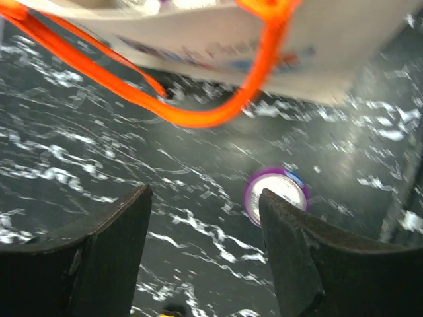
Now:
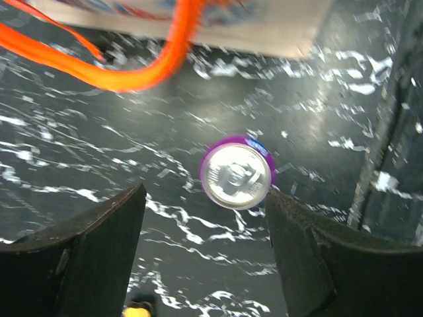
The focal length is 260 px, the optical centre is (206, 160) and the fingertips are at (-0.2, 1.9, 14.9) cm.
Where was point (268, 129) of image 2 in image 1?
[302, 164]
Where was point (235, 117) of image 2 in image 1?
[273, 151]
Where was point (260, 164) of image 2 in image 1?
[296, 194]
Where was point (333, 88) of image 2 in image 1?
[364, 133]
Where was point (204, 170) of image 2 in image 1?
[248, 194]
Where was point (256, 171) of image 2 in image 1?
[291, 200]
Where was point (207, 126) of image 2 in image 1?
[248, 157]
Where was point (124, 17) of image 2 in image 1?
[191, 66]
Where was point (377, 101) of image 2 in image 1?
[404, 147]
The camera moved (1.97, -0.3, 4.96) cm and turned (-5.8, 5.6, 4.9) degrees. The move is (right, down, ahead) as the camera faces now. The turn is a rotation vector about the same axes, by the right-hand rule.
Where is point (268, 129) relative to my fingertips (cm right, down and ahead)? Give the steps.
In image 1: (302, 164)
Lens distortion: small
With the camera's turn undone = (302, 164) rotated by (5.8, -5.6, -4.9) degrees = (273, 131)
Parallax in x = 273 - 268 = 5 px, too small to triangulate
Estimated depth ~ 31.0 cm
Right of the camera = (x - centre x) * depth / focal length = (268 - 206) * 31.0 / 260 = 7.4 cm
Down from the camera = (y - centre y) * depth / focal length = (129 - 160) * 31.0 / 260 = -3.7 cm
From the fingertips = (right, down, depth) - fingertips = (7.4, -3.7, 31.0) - (-0.2, 1.9, 14.9) = (7.6, -5.6, 16.1) cm
Between the fingers? no
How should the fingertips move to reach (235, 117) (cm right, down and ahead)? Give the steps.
In image 1: (273, 151)
Lens distortion: small
With the camera's turn undone = (273, 151) rotated by (5.8, -5.6, -4.9) degrees = (245, 120)
Parallax in x = 245 - 235 = 10 px
Pixels from centre = 245 - 206 = 39 px
Depth = (focal length * move right - pixels from centre * move ahead) / parallax = (260 * 1.97 - 39 * 4.96) / 10 = (512.2 - 193.44) / 10 = 318.76 / 10 = 31.9 cm
Right of the camera = (x - centre x) * depth / focal length = (235 - 206) * 31.9 / 260 = 3.6 cm
Down from the camera = (y - centre y) * depth / focal length = (117 - 160) * 31.9 / 260 = -5.3 cm
From the fingertips = (right, down, depth) - fingertips = (3.6, -5.3, 31.9) - (-0.2, 1.9, 14.9) = (3.8, -7.2, 17.0) cm
Between the fingers? no
